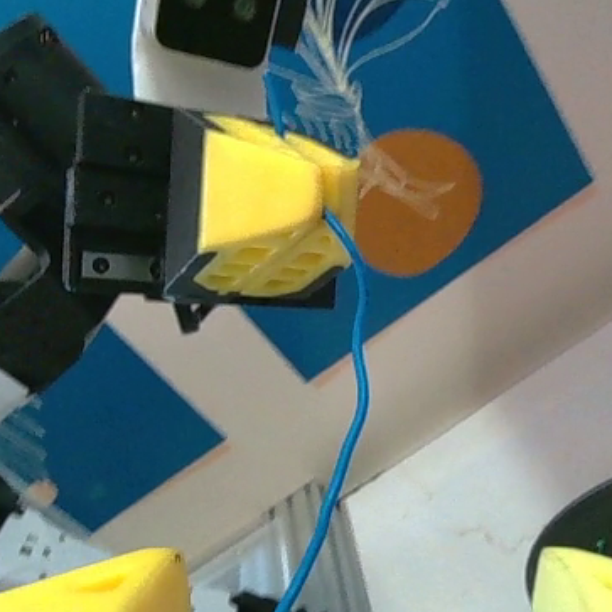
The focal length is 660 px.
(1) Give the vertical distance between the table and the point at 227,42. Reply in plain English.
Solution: It's 49.3 cm up.
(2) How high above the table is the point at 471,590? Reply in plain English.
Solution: Its height is 0.0 cm.
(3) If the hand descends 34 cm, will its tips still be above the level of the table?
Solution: yes
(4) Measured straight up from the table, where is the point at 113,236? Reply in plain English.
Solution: It's 46.8 cm up.
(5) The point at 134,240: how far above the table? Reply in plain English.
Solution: It's 46.2 cm up.
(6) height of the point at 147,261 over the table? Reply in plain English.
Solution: Its height is 45.4 cm.
